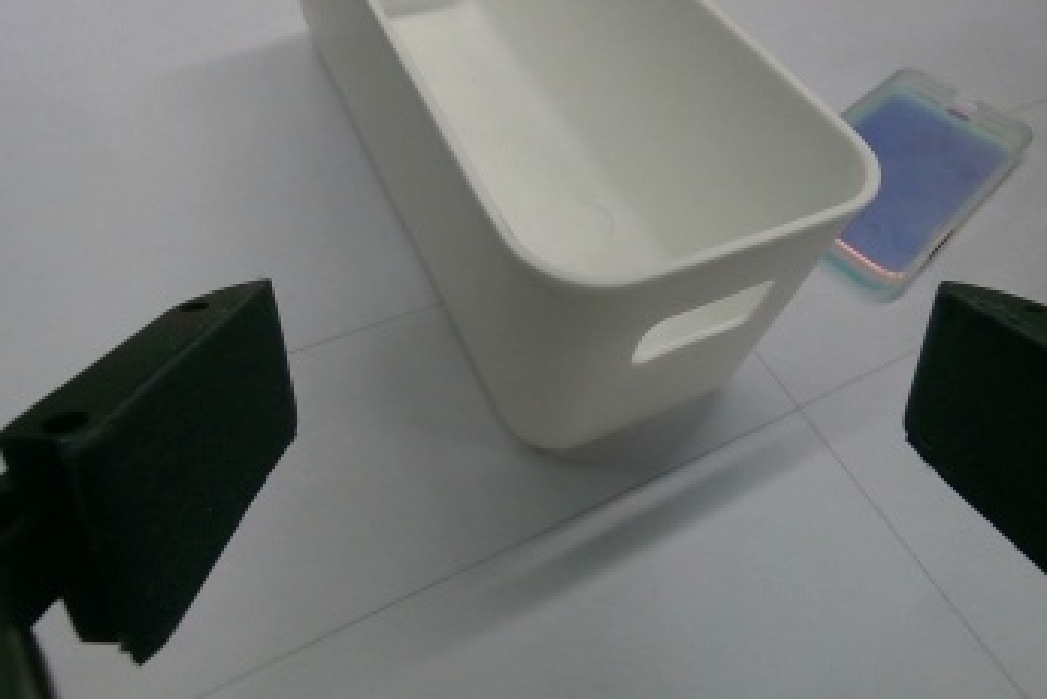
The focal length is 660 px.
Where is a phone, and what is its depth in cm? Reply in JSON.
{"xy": [945, 143], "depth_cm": 32.2}
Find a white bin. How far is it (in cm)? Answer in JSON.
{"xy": [630, 183], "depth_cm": 26.4}
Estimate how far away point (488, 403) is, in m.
0.222
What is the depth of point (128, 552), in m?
0.061
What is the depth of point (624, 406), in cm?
19.7
